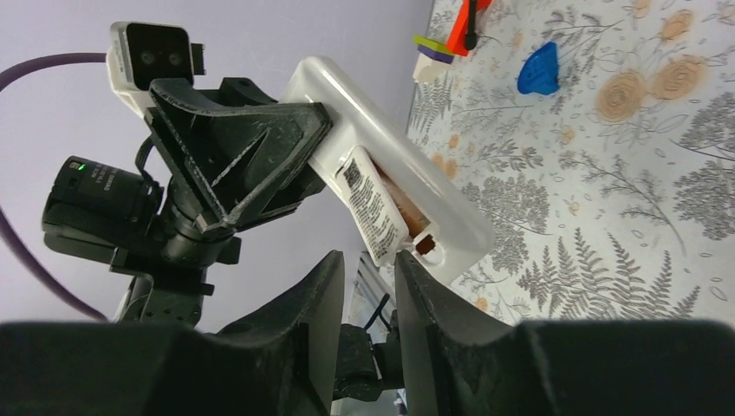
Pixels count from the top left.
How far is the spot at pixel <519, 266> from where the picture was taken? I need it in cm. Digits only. 37.9
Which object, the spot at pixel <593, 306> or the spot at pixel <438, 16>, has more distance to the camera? spot at pixel <438, 16>
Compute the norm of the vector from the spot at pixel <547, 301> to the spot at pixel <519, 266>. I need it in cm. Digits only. 4.6
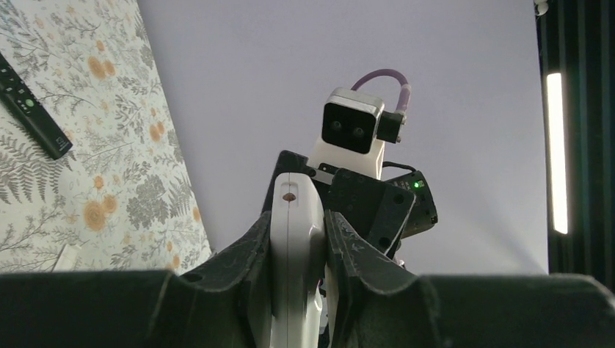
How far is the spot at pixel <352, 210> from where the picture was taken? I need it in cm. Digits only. 23.4
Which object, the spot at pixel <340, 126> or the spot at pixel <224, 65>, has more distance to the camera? spot at pixel <224, 65>
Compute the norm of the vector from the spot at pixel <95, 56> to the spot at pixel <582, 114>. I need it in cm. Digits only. 261.5
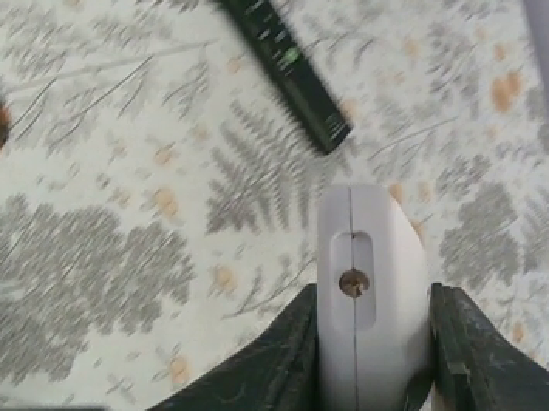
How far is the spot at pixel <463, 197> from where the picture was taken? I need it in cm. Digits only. 60.7
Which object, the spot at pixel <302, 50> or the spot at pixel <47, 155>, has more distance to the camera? spot at pixel <302, 50>
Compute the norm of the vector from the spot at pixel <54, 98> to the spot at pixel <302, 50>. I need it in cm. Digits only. 17.8
